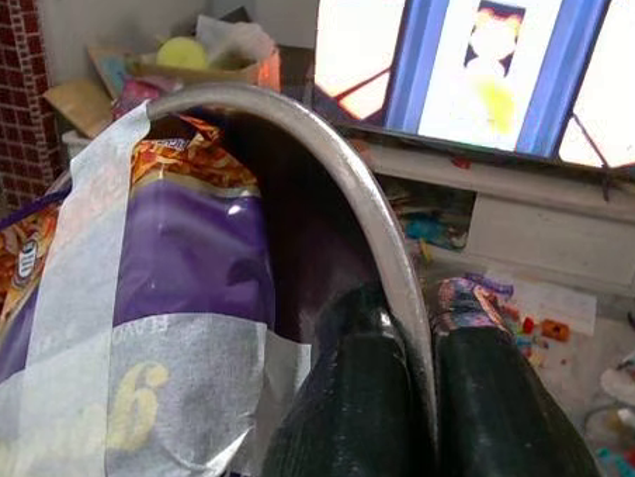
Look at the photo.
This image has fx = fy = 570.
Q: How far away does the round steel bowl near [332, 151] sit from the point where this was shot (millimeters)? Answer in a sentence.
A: The depth is 104 mm.
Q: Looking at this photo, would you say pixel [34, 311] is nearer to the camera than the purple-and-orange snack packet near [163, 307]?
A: No
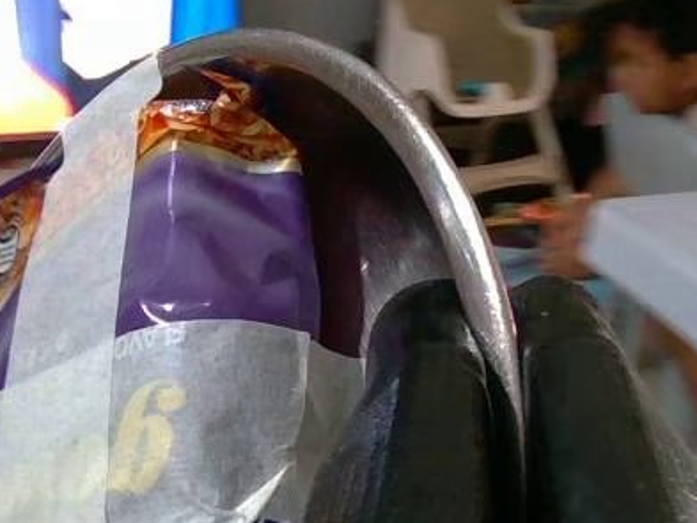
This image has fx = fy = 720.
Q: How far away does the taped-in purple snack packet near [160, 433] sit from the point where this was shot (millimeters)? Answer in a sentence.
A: The depth is 109 mm.
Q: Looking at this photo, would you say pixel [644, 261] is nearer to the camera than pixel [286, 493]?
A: No
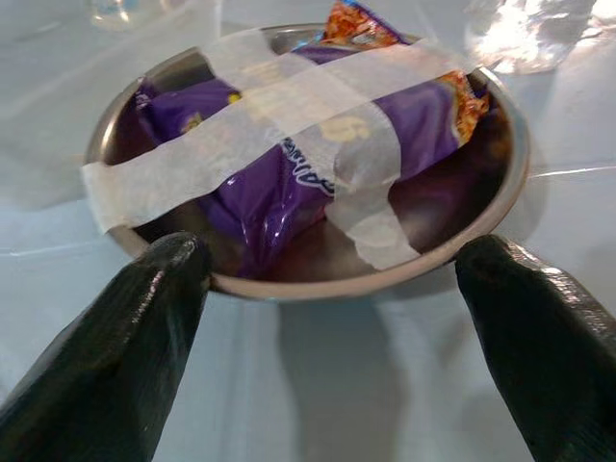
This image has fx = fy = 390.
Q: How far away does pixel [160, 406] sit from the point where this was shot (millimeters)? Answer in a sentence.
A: The depth is 71 mm.
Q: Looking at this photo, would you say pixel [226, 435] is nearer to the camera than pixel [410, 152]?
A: Yes
